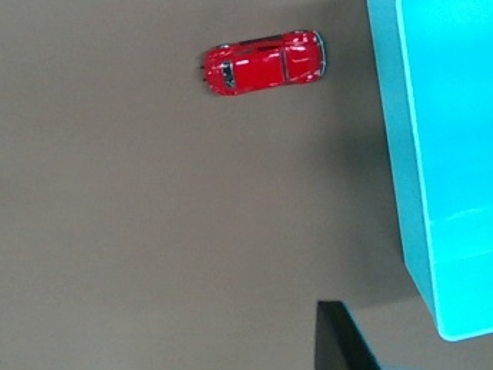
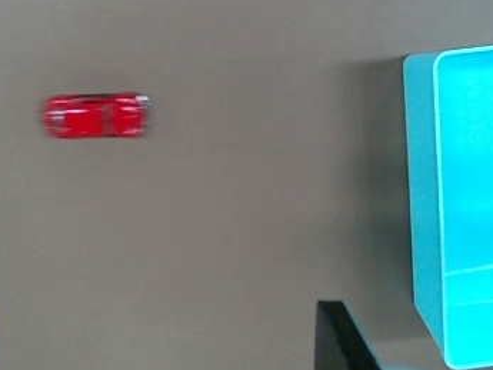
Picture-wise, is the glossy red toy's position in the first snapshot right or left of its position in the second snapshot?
right
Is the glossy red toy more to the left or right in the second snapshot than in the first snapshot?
left
